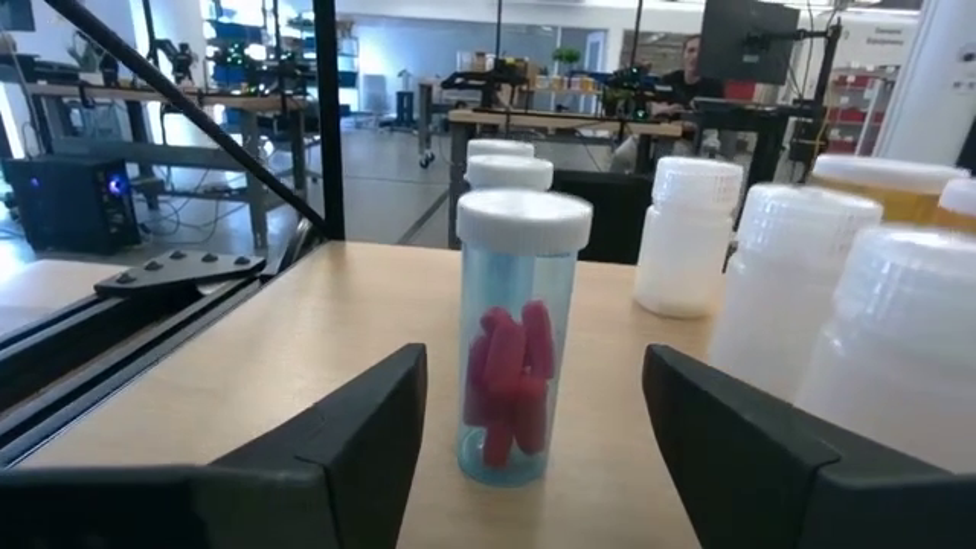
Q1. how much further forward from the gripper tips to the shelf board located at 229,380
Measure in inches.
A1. 1.2 inches.

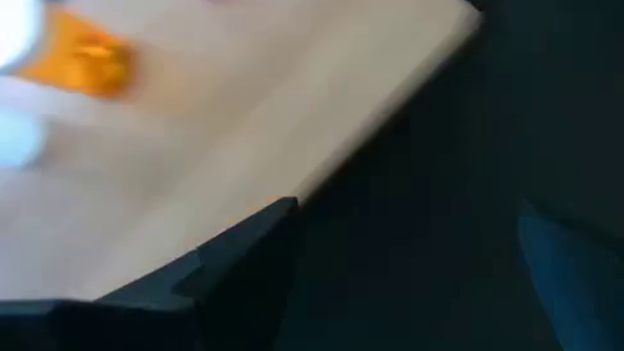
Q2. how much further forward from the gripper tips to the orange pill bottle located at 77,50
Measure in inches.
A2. 4.3 inches.

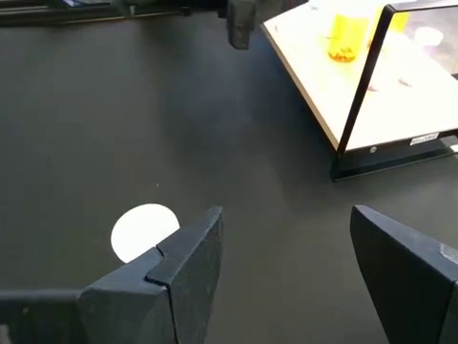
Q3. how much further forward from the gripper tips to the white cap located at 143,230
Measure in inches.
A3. 5.9 inches.

